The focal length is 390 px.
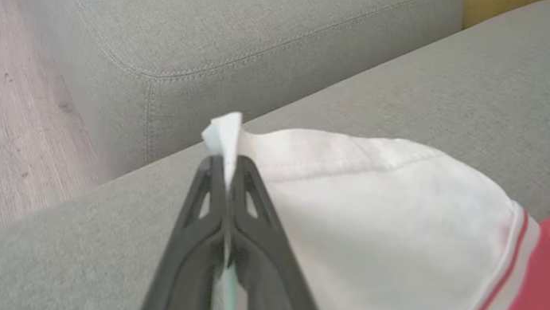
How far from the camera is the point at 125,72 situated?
0.40 metres

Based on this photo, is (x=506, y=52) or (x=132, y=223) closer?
(x=132, y=223)

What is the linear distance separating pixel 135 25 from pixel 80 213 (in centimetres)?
25.7

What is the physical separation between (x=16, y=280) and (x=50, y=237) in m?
0.03

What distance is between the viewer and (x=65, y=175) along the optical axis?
0.68m

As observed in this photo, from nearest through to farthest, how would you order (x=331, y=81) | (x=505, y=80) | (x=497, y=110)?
1. (x=497, y=110)
2. (x=505, y=80)
3. (x=331, y=81)

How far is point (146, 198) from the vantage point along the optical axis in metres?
0.25

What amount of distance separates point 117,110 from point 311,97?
215 mm

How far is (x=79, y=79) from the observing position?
484 mm

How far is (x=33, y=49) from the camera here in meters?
0.92

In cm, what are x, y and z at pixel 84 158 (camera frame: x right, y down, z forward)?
(-36.8, 0.7, 71.3)

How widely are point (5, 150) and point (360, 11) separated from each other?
691mm

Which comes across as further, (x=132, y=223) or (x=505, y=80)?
(x=505, y=80)

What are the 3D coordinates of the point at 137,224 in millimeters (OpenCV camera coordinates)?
(-84, 43, 232)

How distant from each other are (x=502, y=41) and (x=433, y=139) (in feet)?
0.68

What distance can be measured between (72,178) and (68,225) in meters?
0.51

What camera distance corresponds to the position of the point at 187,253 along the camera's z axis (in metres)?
0.07

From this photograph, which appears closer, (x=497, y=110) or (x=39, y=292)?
(x=39, y=292)

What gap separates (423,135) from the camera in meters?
0.29

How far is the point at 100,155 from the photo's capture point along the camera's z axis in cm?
49.8

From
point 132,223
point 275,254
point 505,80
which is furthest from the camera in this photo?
point 505,80

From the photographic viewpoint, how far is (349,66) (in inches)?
19.75

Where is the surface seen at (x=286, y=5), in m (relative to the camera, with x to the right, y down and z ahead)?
(0.013, -0.179, 0.462)
